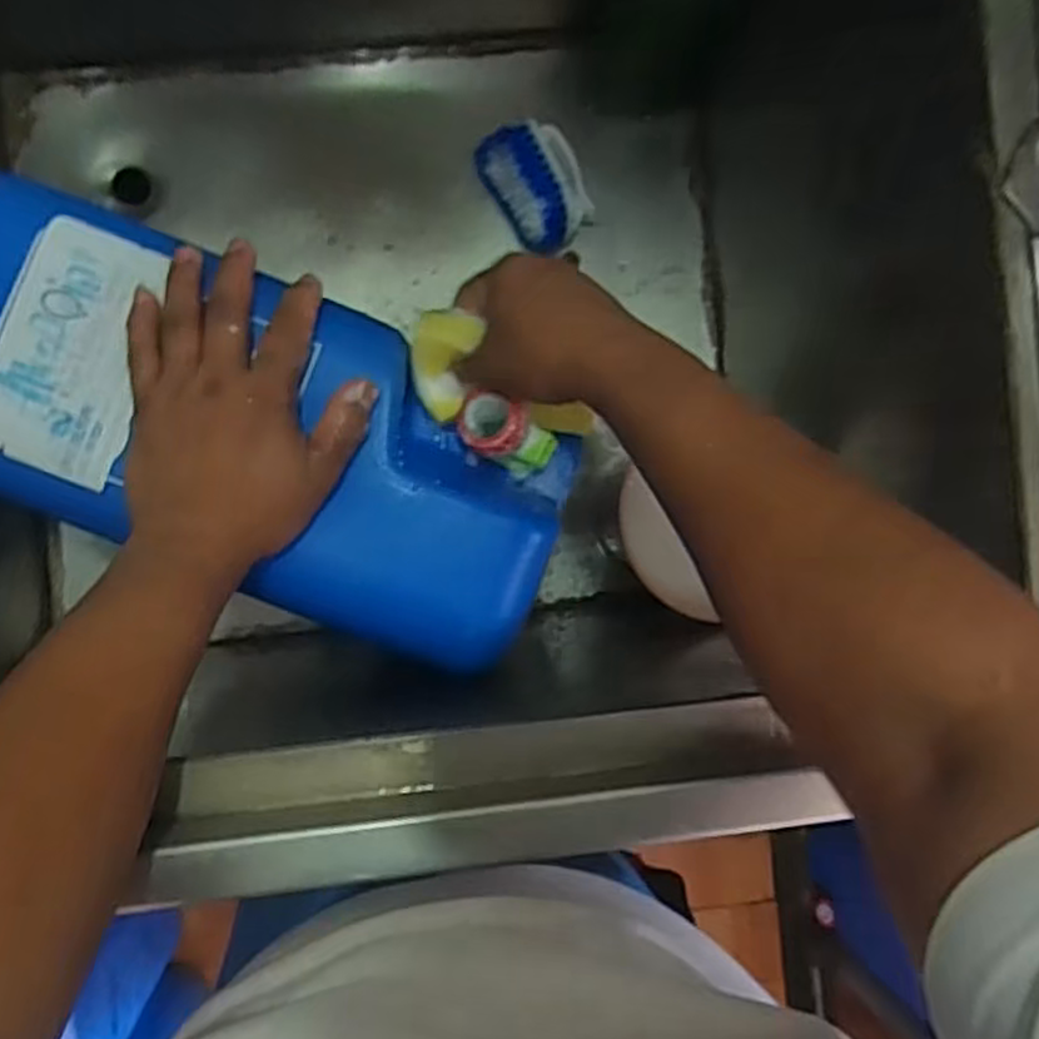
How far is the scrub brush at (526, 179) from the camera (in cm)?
75.4
